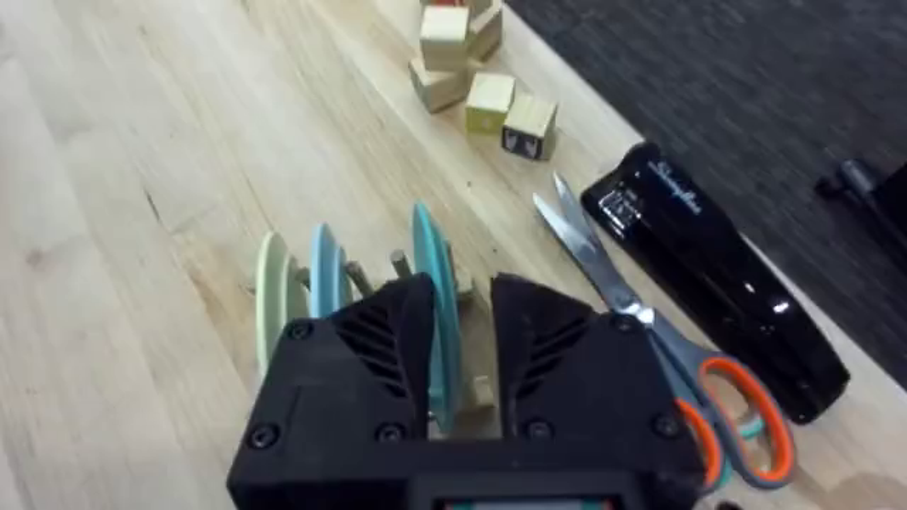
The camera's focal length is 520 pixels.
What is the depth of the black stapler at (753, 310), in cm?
27.7
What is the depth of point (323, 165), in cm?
37.9
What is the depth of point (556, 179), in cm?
36.0
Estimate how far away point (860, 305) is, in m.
1.19
